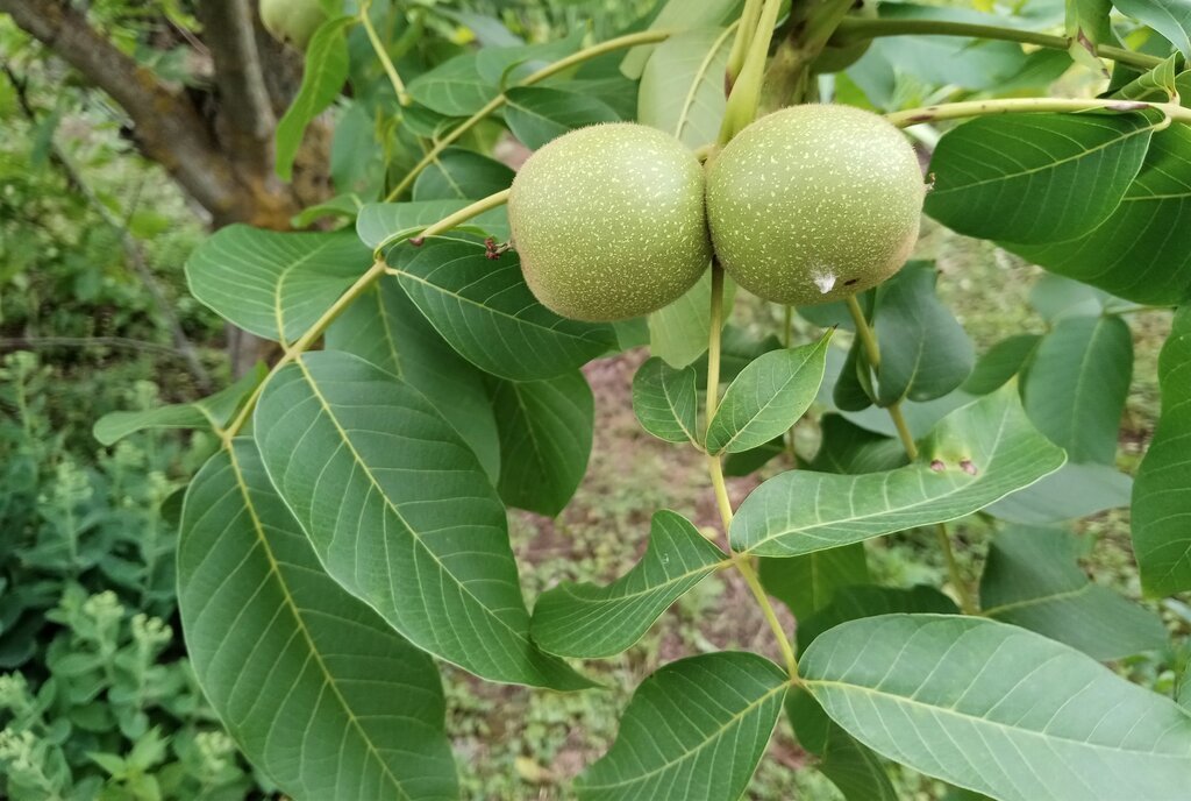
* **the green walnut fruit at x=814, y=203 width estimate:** 1.8 inches
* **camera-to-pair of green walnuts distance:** 8.5 inches
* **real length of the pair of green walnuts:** 3.6 inches
